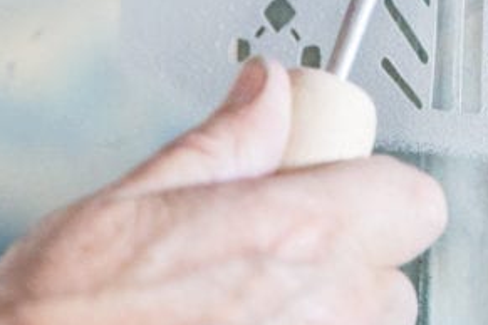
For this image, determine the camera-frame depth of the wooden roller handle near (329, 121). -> Somewhere near 20.1 inches.
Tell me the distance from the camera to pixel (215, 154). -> Roughly 19.3 inches from the viewpoint.
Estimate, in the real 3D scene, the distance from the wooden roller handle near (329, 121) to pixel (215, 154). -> Close to 1.2 inches.
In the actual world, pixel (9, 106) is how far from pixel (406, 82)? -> Around 4.7 inches, point to point.
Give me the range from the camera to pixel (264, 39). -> It's 23.4 inches away.
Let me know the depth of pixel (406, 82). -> I'd estimate 22.7 inches.
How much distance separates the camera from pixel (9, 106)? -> 24.9 inches from the camera.
